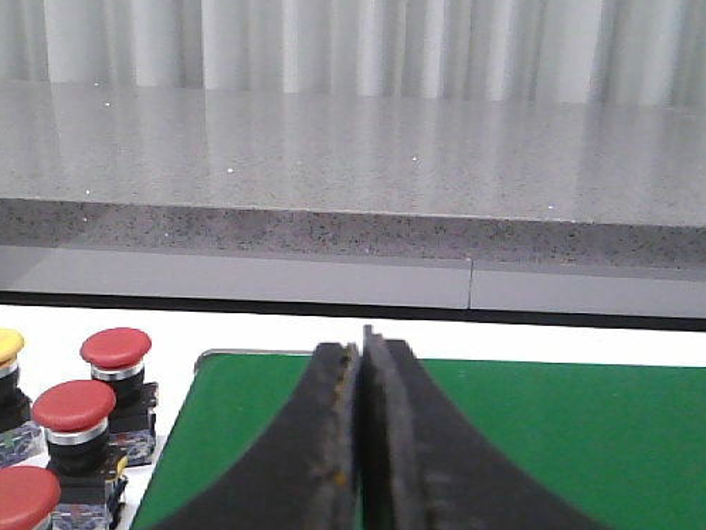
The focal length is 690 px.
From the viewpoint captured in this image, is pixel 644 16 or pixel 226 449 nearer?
pixel 226 449

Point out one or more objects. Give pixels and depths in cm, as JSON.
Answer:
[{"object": "green conveyor belt", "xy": [569, 462], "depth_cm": 32.3}, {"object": "white counter", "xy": [46, 329], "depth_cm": 56.7}]

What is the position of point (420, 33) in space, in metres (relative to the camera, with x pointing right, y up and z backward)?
(0.098, 0.339, -1.000)

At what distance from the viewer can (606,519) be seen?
297mm

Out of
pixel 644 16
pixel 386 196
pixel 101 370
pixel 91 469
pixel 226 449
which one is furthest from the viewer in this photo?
pixel 644 16

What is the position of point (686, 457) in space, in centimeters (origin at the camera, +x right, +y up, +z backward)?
(15.4, -8.8, -32.8)

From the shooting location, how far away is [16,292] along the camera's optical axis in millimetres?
613

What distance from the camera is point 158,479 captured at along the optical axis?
1.002 feet

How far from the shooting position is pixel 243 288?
60.3 centimetres

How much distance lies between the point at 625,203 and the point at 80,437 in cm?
47.6

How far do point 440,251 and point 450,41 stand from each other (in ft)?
1.76

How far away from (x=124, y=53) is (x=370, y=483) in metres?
1.06

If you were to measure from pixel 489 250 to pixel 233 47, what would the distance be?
609 mm

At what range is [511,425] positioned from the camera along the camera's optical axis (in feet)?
1.14

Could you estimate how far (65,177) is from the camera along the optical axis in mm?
629

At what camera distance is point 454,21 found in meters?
0.99

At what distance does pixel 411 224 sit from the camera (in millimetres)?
564
